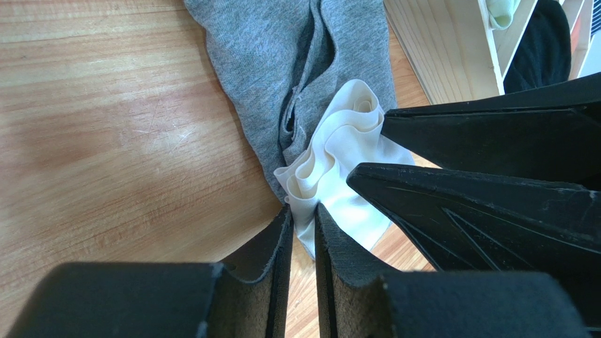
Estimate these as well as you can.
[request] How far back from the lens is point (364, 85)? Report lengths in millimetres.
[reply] About 142 millimetres
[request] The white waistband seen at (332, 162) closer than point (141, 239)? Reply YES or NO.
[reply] NO
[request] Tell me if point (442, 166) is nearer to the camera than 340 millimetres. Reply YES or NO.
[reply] YES
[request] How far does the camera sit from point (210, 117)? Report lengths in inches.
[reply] About 4.6 inches
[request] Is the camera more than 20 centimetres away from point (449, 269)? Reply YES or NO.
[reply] NO
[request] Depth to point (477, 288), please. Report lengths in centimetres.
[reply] About 3.2 centimetres
